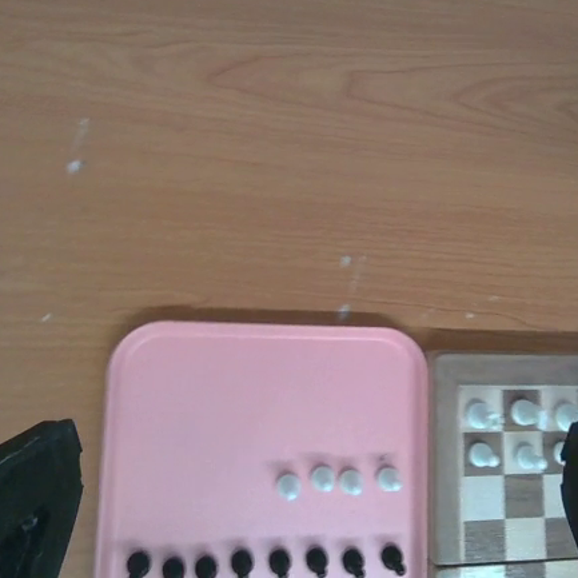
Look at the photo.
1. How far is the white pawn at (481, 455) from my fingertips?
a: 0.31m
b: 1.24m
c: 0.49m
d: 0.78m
a
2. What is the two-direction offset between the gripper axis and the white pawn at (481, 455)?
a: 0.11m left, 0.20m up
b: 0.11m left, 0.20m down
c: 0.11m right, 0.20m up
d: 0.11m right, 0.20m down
d
